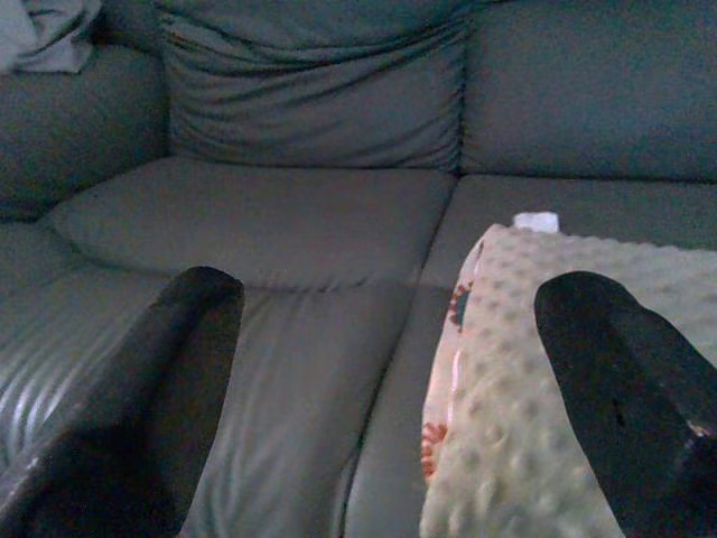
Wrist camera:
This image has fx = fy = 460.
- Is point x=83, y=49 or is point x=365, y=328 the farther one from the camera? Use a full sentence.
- Measured from the camera, the farther of point x=83, y=49 and point x=365, y=328 is point x=83, y=49.
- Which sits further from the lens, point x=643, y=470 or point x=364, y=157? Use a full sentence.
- In this photo, of point x=364, y=157 and point x=643, y=470, the more distant one is point x=364, y=157.
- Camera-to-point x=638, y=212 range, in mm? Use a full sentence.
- From the viewpoint of this photo, point x=638, y=212 is 523 millimetres away.
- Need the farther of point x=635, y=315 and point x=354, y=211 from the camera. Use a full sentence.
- Of point x=635, y=315 and point x=354, y=211, the camera is farther from point x=354, y=211.
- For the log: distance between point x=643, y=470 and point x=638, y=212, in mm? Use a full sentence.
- Measured in 3D, the distance from point x=643, y=470 to point x=638, y=212 is 539 millimetres.
